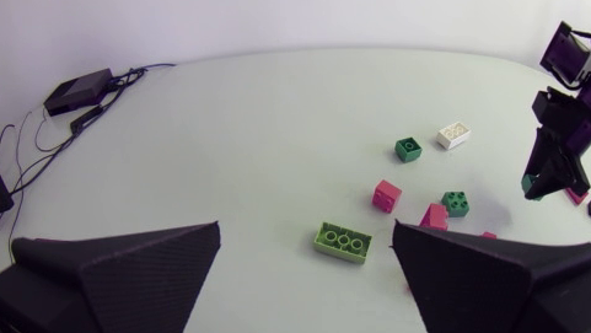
- Depth estimate for pixel <328, 193>, please.
- 38.7 cm
- How much farther into the scene does pixel <474, 69> lie than pixel <238, 302>?
- 35.4 cm
- What's the length of the vector from pixel <474, 69> to pixel <528, 85>?
- 19.9 cm
- please estimate depth for pixel <128, 52>
- 67.6 cm
- depth of pixel <532, 63>
- 73.8 cm
